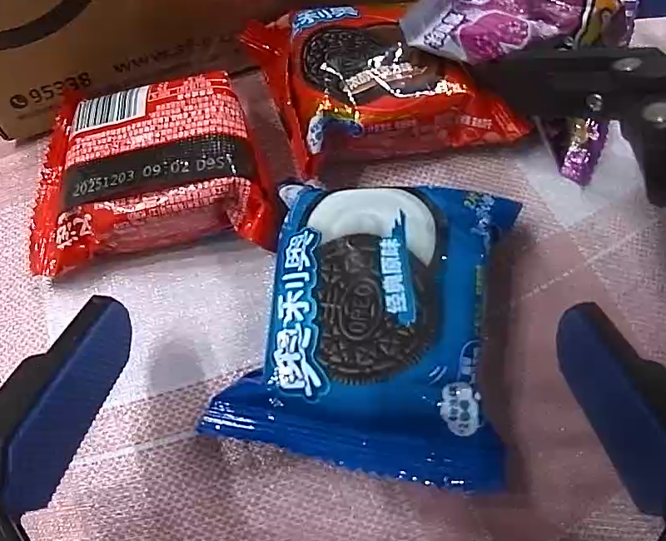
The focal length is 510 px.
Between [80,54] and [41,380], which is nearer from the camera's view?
[41,380]

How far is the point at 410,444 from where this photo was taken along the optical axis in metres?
0.110

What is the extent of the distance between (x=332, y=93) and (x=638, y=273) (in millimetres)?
117

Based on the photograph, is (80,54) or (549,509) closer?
(549,509)

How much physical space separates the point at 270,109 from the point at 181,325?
8.5 cm

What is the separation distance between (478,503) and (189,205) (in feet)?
0.377

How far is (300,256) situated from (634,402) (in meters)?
0.080

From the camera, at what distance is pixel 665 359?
136 mm

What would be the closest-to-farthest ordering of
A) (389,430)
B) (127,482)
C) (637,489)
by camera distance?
(637,489), (389,430), (127,482)

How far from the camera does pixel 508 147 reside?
6.84 inches

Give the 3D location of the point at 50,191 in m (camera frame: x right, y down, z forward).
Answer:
(-0.096, -0.022, 0.154)

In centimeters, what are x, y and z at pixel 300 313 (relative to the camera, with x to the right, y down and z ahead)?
(-0.7, 1.0, 11.6)

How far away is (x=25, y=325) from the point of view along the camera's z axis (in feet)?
0.499

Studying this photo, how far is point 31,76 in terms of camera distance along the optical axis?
0.514 feet

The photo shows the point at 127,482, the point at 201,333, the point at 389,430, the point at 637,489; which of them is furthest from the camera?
the point at 201,333

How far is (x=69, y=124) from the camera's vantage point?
0.520 ft

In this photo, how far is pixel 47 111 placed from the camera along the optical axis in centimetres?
17.5

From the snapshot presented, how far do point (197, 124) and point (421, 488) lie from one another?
0.402ft

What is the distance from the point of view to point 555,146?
0.163 m

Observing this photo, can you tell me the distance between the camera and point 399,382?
109 millimetres

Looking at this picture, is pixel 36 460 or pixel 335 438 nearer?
pixel 36 460

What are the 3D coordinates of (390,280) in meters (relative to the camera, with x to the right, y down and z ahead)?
(0.013, 0.002, 0.117)

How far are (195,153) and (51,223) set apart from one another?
0.056m
